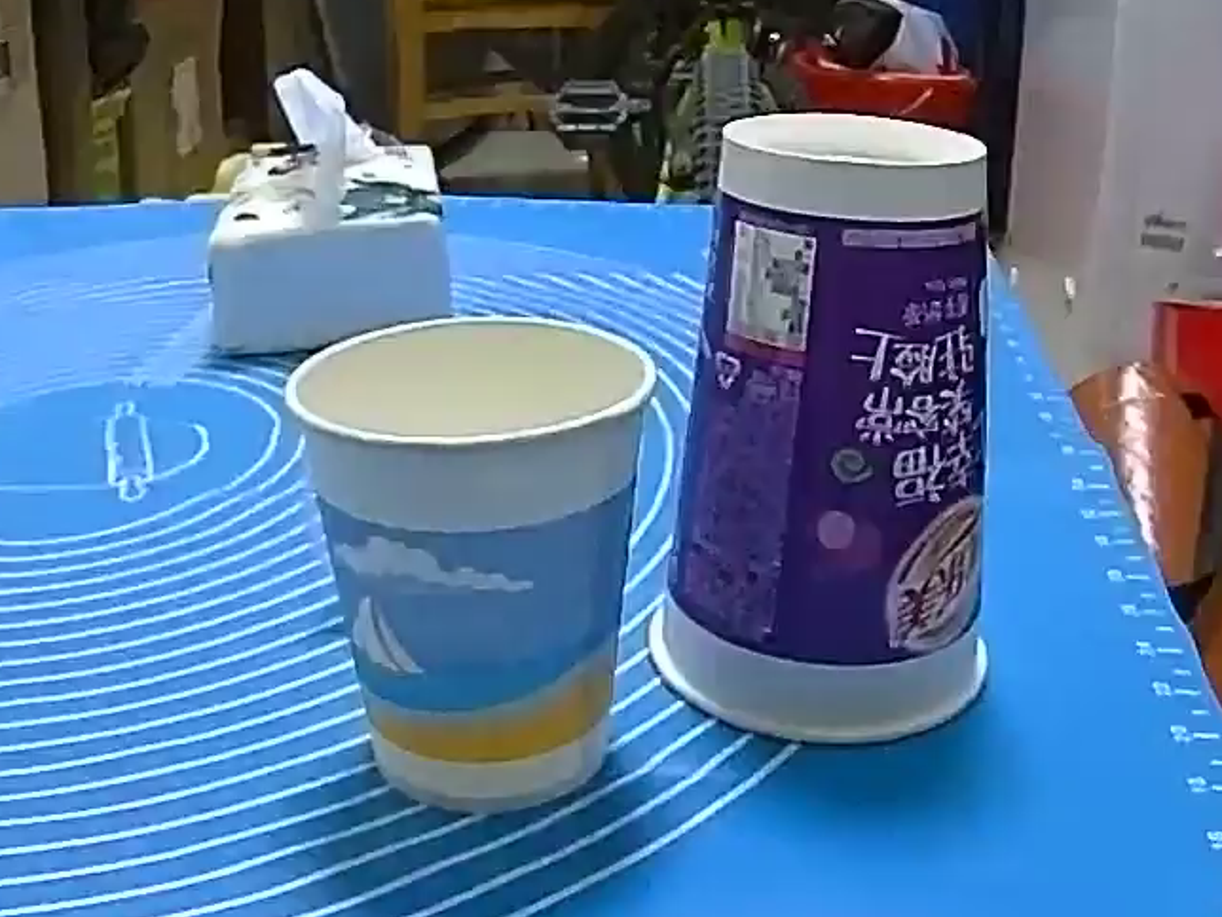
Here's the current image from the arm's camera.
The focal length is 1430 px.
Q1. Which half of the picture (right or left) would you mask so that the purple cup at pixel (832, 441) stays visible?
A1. left

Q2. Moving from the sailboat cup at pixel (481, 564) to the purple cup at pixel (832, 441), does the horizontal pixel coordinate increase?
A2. yes

